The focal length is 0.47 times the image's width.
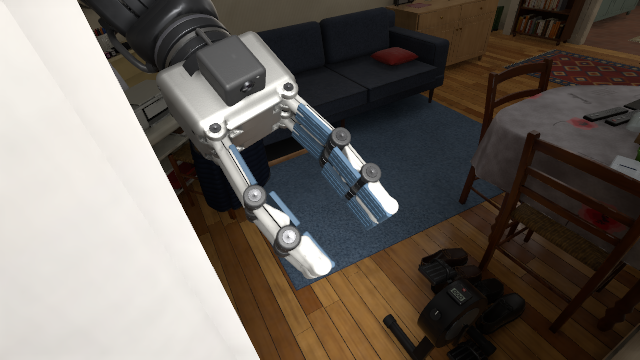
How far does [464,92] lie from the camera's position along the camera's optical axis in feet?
11.326

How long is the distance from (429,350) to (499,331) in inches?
16.06

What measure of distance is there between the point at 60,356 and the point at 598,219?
62.28 inches

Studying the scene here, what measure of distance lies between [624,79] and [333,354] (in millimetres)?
4301

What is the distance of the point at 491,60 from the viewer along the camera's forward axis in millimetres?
4156

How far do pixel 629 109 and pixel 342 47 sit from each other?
2268 mm

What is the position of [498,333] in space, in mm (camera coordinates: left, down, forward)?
(-832, 715, 1437)

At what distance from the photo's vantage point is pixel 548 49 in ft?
14.196

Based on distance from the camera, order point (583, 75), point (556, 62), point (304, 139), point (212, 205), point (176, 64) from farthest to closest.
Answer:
1. point (556, 62)
2. point (583, 75)
3. point (212, 205)
4. point (304, 139)
5. point (176, 64)

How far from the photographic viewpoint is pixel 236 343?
0.116m

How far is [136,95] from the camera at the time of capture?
180.9 centimetres

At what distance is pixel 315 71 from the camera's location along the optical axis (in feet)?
9.998

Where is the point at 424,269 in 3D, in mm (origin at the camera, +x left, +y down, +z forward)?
(-429, 368, 1268)

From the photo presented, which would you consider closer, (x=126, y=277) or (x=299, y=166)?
(x=126, y=277)

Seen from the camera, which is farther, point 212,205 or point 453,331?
point 212,205

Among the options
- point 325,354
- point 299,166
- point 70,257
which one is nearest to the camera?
point 70,257

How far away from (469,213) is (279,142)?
66.05 inches

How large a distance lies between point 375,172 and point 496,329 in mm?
1605

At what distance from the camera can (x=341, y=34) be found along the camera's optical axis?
3.015 metres

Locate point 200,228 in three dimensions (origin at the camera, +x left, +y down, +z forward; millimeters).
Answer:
(815, 331, 2105)

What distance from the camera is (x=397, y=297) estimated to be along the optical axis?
1612 millimetres

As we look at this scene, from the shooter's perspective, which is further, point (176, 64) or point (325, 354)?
point (325, 354)

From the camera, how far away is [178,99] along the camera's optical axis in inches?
8.15
